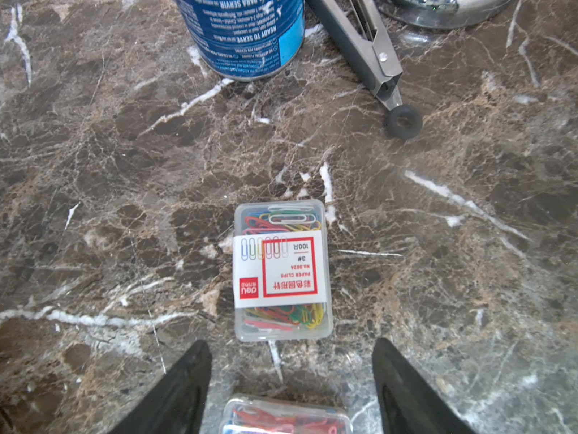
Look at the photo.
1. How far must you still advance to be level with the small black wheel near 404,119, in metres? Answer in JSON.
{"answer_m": 0.112}
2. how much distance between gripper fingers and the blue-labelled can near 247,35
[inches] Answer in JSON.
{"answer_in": 6.3}
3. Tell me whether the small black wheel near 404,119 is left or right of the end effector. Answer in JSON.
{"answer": "right"}
